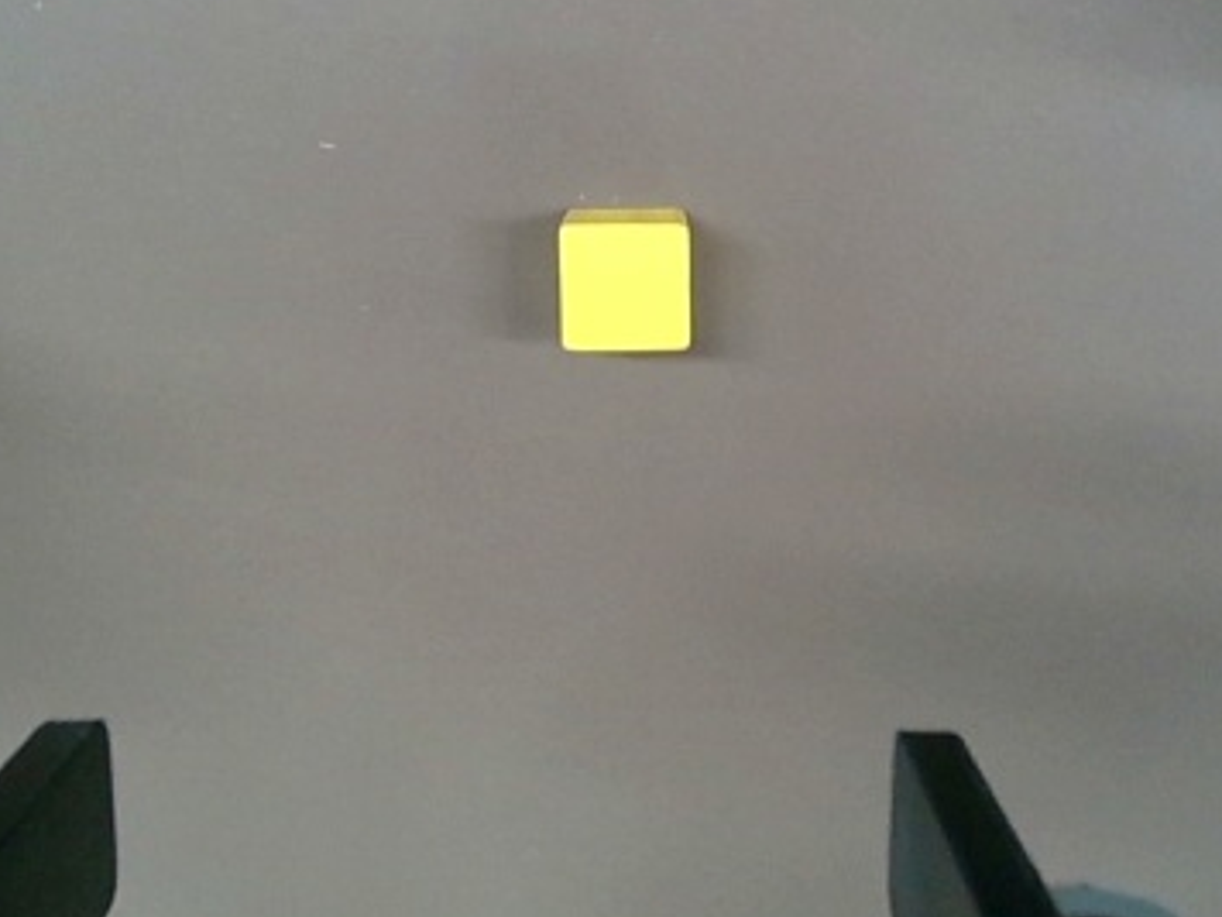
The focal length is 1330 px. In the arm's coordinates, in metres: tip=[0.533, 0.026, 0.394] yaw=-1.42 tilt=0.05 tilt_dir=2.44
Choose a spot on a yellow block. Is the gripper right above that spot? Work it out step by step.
Yellow block: pixel (619, 259)
Going straight down, the gripper lands at: (602, 296)
Error right in the image ≈ 0.007 m
Error up in the image ≈ 0.014 m
Image right, in the arm's axes = (cos(yaw), sin(yaw)) = (cos(-1.42), sin(-1.42)) = (0.150, -0.989)
Image up, in the arm's axes = (-sin(yaw), cos(yaw)) = (0.989, 0.150)
Move = error right · image right + error up · image up = 0.007 · (0.150, -0.989) + 0.014 · (0.989, 0.150) = (0.015, -0.005) m
Goal = tip + move = (0.533, 0.026) + (0.015, -0.005) = (0.548, 0.021) m
Length of the move = √(0.015² + (-0.005)²) = 0.016 m
Lined up (within 0.02 m)? 0.016 < 0.02, so yes
